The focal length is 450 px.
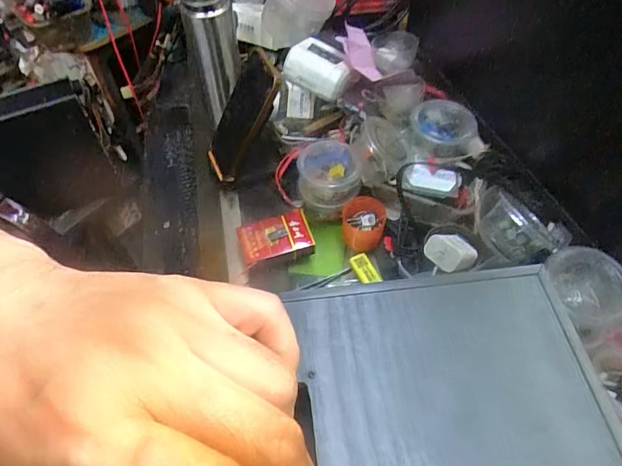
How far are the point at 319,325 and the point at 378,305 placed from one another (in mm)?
35

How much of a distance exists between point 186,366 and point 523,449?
6.15 inches

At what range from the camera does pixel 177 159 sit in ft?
2.932

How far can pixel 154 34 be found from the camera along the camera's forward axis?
2.942 feet

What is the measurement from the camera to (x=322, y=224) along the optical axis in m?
0.599

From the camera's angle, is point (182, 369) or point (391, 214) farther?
point (391, 214)

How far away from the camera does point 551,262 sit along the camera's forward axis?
436 millimetres

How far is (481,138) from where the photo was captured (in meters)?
0.568

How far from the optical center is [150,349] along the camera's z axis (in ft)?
0.448

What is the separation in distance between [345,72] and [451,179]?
0.191 m

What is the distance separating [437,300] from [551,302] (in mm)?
61

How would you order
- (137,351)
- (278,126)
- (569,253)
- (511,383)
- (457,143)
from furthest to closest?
(278,126), (457,143), (569,253), (511,383), (137,351)

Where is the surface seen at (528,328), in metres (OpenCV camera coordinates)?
(0.112, 0.049, 0.234)

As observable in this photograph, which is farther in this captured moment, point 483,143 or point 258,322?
point 483,143

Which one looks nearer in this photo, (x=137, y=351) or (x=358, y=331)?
(x=137, y=351)

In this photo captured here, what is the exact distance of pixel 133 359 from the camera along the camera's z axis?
0.132m

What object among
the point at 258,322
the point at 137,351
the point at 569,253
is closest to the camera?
the point at 137,351

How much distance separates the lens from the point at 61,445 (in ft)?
0.368

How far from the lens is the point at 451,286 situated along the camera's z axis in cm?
25.3

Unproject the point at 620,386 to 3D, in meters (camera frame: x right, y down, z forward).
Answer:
(0.281, 0.140, 0.412)

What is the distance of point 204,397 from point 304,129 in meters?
0.532

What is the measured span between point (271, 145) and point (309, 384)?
468 millimetres

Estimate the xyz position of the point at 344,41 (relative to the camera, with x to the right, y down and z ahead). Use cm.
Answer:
(4.4, -25.4, 60.0)
